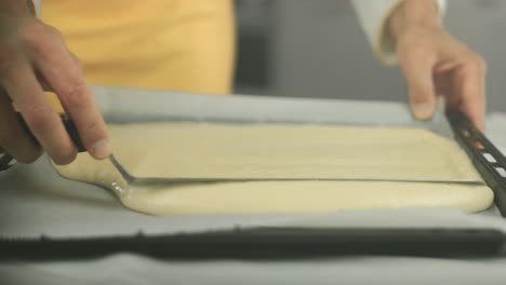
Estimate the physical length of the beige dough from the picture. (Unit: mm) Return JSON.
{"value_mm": 346}
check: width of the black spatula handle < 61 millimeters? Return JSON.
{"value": true}
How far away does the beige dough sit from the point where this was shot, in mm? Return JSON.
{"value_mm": 681}
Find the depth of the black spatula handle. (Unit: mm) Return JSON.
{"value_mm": 573}
